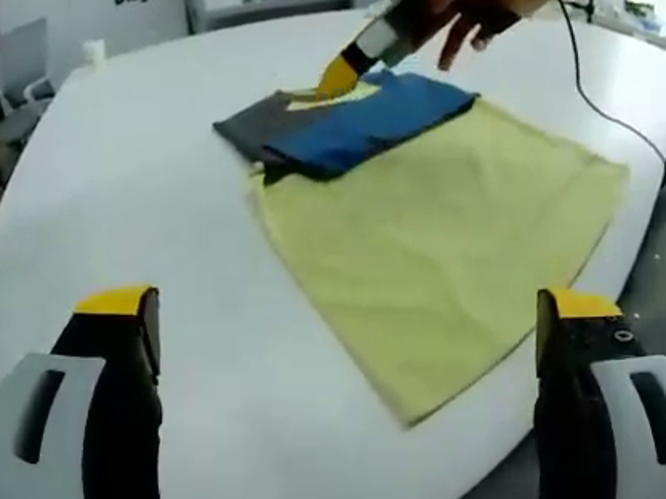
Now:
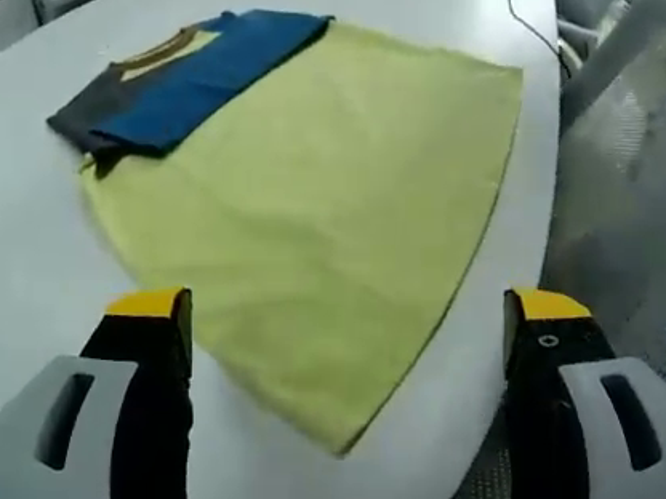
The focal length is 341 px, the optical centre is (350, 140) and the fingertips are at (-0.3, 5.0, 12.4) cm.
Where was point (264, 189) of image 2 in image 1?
[405, 226]
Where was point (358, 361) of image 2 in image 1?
[446, 362]
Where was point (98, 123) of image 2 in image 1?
[270, 141]
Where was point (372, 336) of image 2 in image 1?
[461, 347]
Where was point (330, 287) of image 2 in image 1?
[439, 307]
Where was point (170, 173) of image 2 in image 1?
[328, 196]
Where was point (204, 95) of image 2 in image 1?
[365, 139]
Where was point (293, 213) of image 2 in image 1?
[423, 248]
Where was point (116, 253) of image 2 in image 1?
[276, 249]
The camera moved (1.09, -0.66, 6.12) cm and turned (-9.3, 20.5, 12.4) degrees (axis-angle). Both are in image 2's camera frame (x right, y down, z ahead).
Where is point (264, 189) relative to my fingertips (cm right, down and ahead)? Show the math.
Match in image 1: (405, 226)
Lens distortion: too large to triangulate
Depth ≈ 20.5 cm
Right of the camera = (x − centre x) × depth / focal length = (264 − 350) × 20.5 / 341 = -5.2 cm
Down from the camera = (y − centre y) × depth / focal length = (189 − 140) × 20.5 / 341 = 2.9 cm
Offset = (right, down, depth) − fingertips = (-5.2, 2.9, 20.5) − (-0.3, 5.0, 12.4) = (-4.9, -2.1, 8.1) cm
Between the fingers? no
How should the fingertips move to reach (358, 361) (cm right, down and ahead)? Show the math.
Match in image 1: (446, 362)
Lens distortion: large, but it has little effect on this depth
Without the rotation = (446, 362) rotated by (9.3, -20.5, -12.4) degrees = (354, 272)
Disparity in y = 272 − 361 = -89 px
Pixels from centre = 272 − 140 = 132 px
Depth = (focal length × move down − pixels from centre × move ahead) / disparity = (341 × (-0.66) − 132 × 6.12) / (-89) = (-225.06 − 807.84) / (-89) = -1032.9 / (-89) = 11.6 cm
Right of the camera ≈ 0.3 cm
Down from the camera ≈ 8.9 cm
Offset = (right, down, depth) − fingertips = (0.3, 8.9, 11.6) − (-0.3, 5.0, 12.4) = (0.6, 3.9, -0.8) cm
Between the fingers? no
